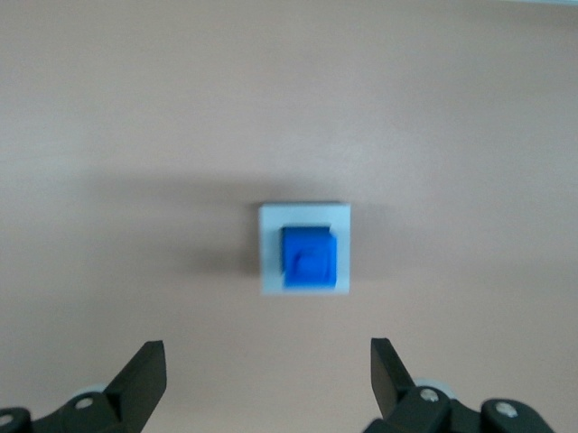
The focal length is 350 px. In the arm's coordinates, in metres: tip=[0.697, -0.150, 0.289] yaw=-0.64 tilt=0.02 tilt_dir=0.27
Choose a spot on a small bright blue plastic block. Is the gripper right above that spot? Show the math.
Small bright blue plastic block: pixel (310, 247)
Going straight down, the gripper lands at: (281, 249)
Error right in the image ≈ 0.027 m
Error up in the image ≈ 0.004 m
Image right, in the arm's axes = (cos(yaw), sin(yaw)) = (cos(-0.64), sin(-0.64)) = (0.802, -0.597)
Image up, in the arm's axes = (-sin(yaw), cos(yaw)) = (0.597, 0.802)
Move = error right · image right + error up · image up = 0.027 · (0.802, -0.597) + 0.004 · (0.597, 0.802) = (0.024, -0.013) m
Goal = tip + move = (0.697, -0.150) + (0.024, -0.013) = (0.721, -0.163) m
Length of the move = √(0.024² + (-0.013)²) = 0.027 m
Lined up (within 0.02 m)? 0.027 ≥ 0.02, so no
